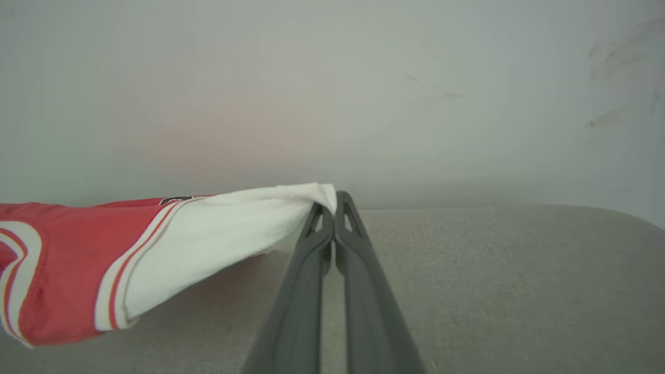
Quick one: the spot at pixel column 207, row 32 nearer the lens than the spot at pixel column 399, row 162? Yes.
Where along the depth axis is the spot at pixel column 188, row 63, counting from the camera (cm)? The depth is 31.4 cm.
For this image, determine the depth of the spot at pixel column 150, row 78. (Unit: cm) Roughly 32.8 cm.
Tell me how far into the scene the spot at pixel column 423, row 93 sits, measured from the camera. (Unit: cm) Somewhere near 32.4 cm.
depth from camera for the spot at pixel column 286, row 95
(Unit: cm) The spot at pixel column 286, row 95 sits about 33.5 cm away.
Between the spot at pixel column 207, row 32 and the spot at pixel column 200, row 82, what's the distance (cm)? They're about 6.3 cm apart.
